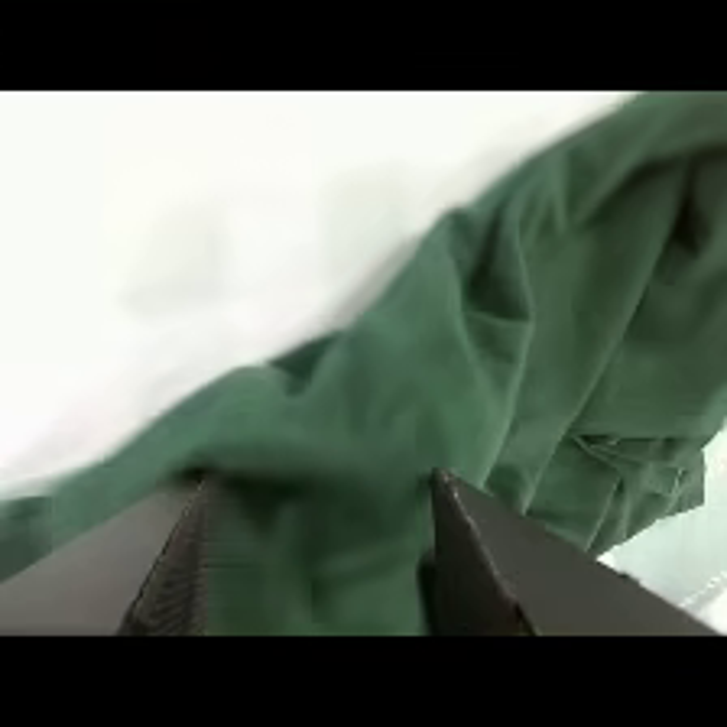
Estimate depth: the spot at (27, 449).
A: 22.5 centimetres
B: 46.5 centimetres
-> A: 22.5 centimetres
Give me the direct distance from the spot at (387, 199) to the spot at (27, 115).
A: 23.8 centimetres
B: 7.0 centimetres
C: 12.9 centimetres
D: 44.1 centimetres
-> C: 12.9 centimetres
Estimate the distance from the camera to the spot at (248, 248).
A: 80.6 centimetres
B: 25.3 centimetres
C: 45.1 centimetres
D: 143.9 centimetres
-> B: 25.3 centimetres
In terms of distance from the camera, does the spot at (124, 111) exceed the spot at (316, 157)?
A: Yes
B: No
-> B: No
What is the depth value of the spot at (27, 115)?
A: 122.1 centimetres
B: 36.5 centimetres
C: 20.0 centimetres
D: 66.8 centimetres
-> C: 20.0 centimetres
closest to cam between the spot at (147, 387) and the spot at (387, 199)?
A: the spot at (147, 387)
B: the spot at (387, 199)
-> A: the spot at (147, 387)
